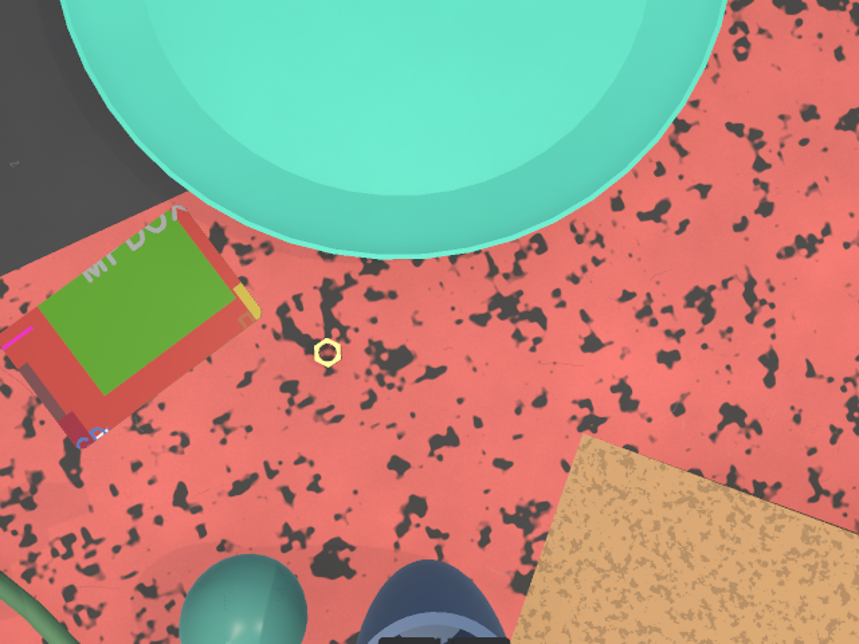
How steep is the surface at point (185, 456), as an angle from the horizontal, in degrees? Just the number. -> 0
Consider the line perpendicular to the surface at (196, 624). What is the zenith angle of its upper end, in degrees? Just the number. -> 36
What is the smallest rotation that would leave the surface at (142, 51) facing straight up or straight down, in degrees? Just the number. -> 26
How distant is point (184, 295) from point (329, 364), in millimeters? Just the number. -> 61
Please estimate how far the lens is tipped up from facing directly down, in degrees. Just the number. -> 3
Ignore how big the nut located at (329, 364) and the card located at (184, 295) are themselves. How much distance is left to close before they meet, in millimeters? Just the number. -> 24
